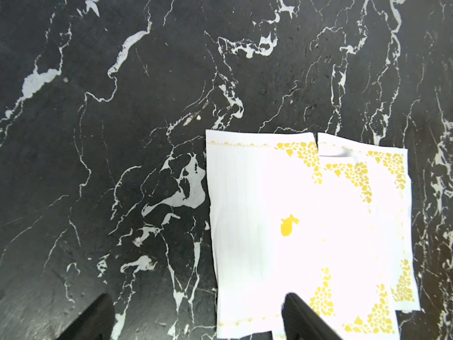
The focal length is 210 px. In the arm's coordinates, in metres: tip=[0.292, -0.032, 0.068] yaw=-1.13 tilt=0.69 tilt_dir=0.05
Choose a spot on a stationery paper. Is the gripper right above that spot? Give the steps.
Stationery paper: at (385, 161)
Going straight down, the gripper lands at: (175, 275)
Offset right in the picture ≈ 0.210 m
Offset up in the picture ≈ 0.090 m
Picture right, in the arm's axes = (cos(yaw), sin(yaw)) = (cos(-1.13), sin(-1.13)) = (0.427, -0.904)
Picture up, in the arm's axes = (-sin(yaw), cos(yaw)) = (0.904, 0.427)
Move = offset right * picture right + offset up * picture up = 0.210 * (0.427, -0.904) + 0.090 * (0.904, 0.427) = (0.171, -0.151) m
New position = tip + move = (0.292, -0.032) + (0.171, -0.151) = (0.463, -0.183) m
Length of the move = sqrt(0.171^2 + (-0.151)^2) = 0.228 m
Lined up (within 0.02 m)? 0.228 >= 0.02, so no
